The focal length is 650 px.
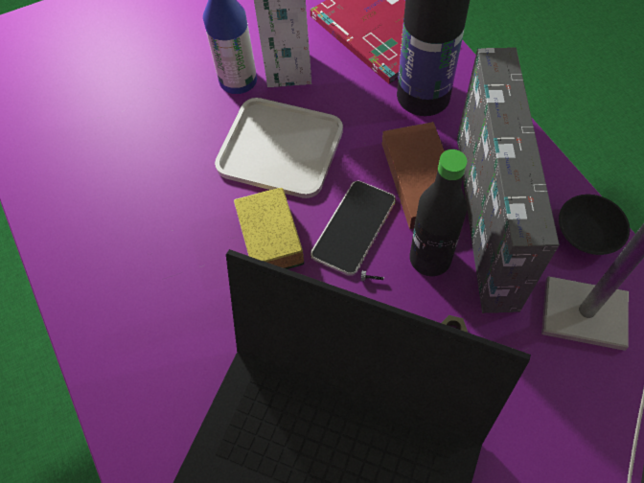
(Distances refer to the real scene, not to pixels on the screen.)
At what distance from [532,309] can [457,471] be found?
0.244 meters

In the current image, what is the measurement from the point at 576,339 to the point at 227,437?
463 mm

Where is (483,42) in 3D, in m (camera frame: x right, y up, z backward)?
(0.599, 0.737, -2.385)

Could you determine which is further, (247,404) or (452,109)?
(452,109)

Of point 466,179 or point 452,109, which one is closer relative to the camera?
point 466,179

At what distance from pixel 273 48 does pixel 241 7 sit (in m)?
0.077

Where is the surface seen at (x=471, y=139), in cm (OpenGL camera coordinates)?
(21.0, 14.4, -90.8)

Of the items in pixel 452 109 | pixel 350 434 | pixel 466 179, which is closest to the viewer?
pixel 350 434

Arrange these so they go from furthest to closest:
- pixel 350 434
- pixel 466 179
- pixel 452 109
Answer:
pixel 452 109
pixel 466 179
pixel 350 434

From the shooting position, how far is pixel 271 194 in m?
0.927

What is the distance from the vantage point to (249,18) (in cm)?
115.8

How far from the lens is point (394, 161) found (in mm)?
956

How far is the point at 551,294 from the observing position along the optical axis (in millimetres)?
863

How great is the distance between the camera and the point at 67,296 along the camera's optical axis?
907 millimetres

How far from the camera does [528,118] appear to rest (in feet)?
2.591

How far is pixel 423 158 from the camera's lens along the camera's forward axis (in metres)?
0.957

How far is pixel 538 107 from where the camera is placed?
2.227 meters

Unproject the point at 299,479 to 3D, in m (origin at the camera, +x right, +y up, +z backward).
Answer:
(-0.026, -0.279, -0.765)

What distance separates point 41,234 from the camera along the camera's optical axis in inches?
37.67

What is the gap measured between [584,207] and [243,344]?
0.524 meters

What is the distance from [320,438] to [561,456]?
29.3 centimetres

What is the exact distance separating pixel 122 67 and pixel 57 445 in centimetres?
109.3

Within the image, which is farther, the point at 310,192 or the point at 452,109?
the point at 452,109
